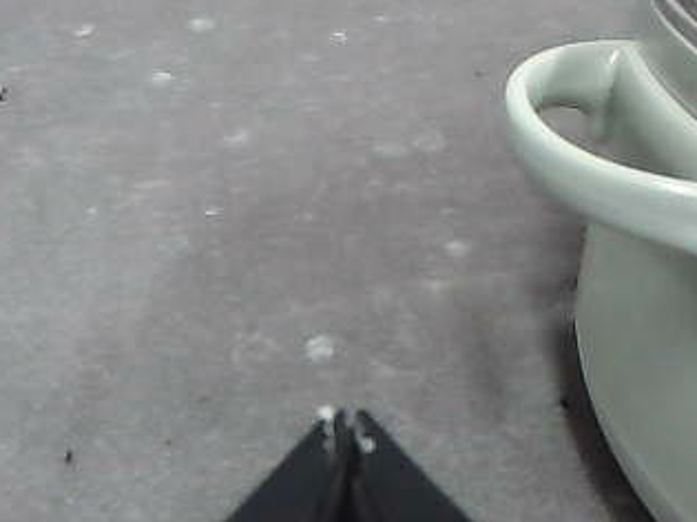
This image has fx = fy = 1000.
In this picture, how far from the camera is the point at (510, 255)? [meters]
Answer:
0.376 meters.
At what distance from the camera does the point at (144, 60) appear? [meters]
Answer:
0.535 meters.
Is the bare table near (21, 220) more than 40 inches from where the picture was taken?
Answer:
No.
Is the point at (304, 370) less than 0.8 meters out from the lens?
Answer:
Yes.
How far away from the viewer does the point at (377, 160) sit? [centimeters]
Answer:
44.0 centimeters.
